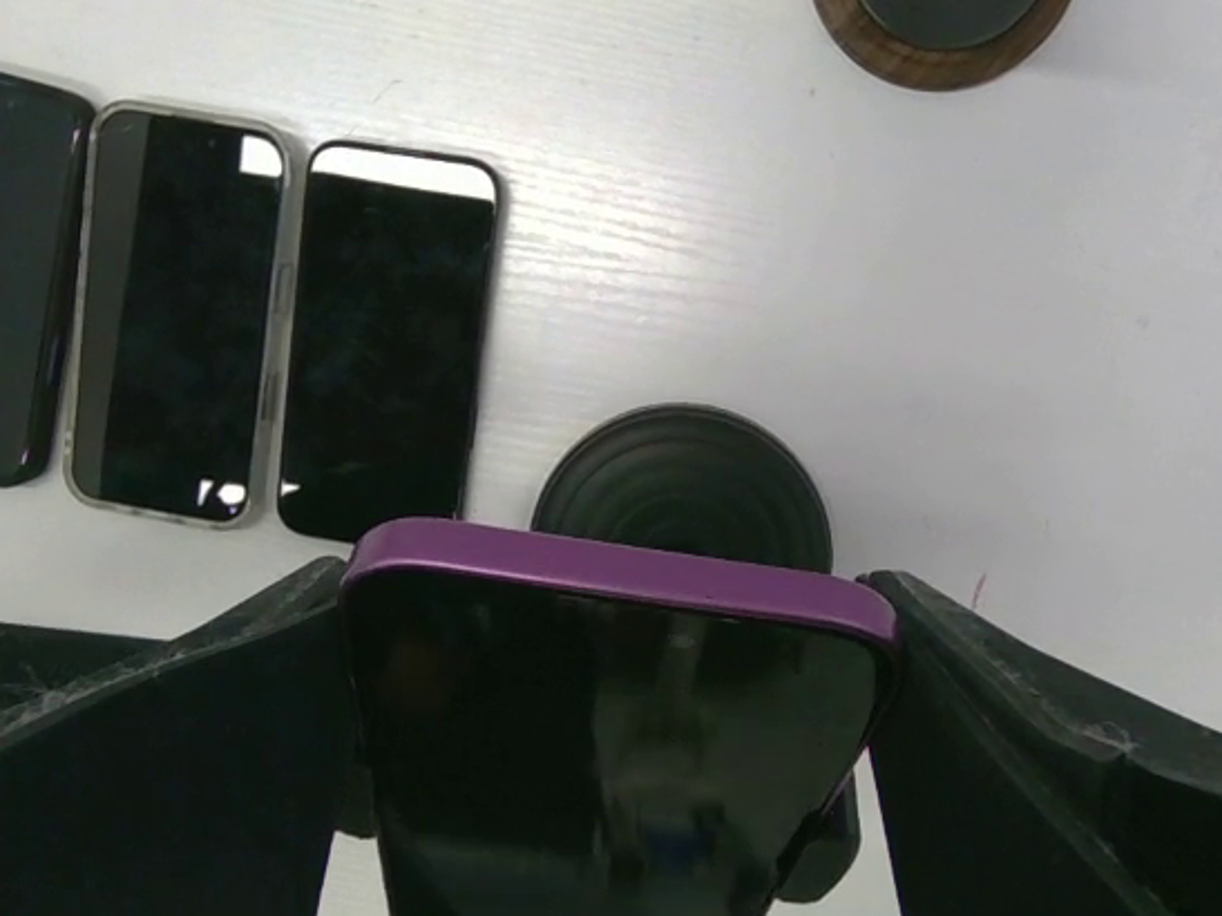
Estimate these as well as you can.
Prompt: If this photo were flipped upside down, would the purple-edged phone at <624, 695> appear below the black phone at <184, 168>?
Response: no

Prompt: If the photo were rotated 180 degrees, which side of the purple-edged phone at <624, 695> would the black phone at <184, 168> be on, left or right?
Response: right

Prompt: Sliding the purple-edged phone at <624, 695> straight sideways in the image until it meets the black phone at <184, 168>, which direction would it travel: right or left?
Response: left

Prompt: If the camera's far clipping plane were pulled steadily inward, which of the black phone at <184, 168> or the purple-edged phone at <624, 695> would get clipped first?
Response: the black phone

